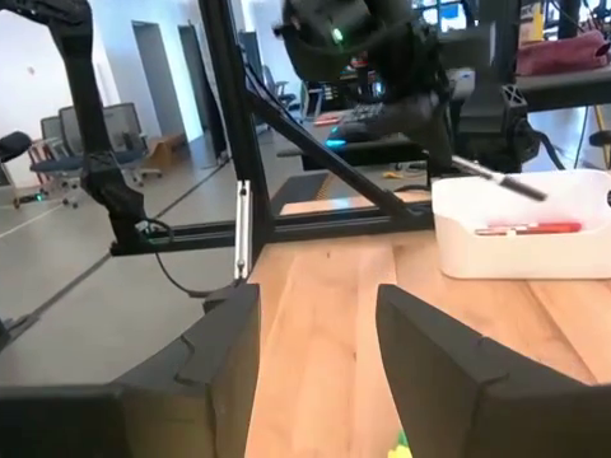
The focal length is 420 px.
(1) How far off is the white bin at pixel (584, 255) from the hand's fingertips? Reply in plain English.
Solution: From the fingertips, the distance to the white bin at pixel (584, 255) comes to 42.6 centimetres.
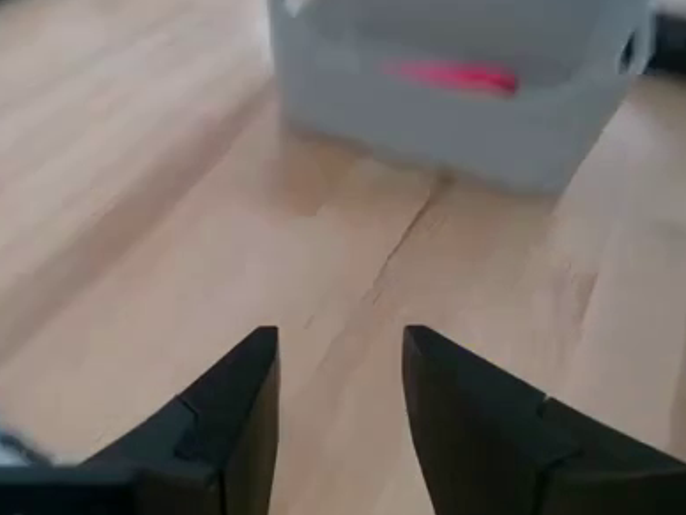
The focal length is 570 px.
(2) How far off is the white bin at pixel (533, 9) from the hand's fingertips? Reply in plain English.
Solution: From the fingertips, the distance to the white bin at pixel (533, 9) comes to 34.2 centimetres.
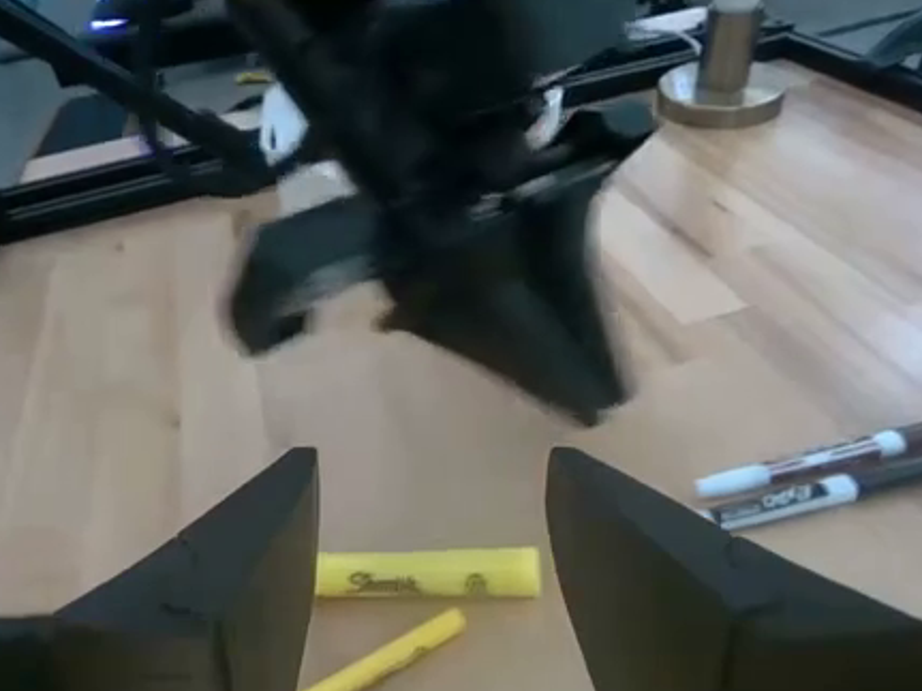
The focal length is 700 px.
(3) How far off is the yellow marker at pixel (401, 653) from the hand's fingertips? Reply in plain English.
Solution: From the fingertips, the distance to the yellow marker at pixel (401, 653) comes to 17.0 centimetres.
